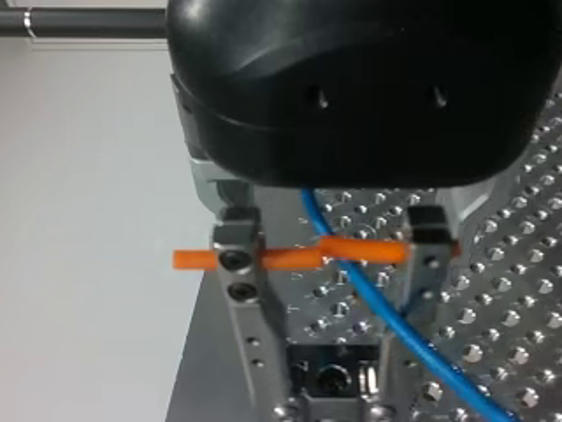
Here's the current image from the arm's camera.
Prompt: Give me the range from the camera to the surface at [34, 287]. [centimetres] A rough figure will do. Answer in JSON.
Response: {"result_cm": 33}

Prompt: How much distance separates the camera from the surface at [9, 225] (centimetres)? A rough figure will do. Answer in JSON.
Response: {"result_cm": 36}

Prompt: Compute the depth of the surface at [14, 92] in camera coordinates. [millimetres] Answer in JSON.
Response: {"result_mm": 486}

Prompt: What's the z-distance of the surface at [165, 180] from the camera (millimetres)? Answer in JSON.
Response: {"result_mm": 382}

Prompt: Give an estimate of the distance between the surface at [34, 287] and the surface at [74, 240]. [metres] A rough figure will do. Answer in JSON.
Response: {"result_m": 0.04}

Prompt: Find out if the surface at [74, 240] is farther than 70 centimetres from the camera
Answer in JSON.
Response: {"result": false}

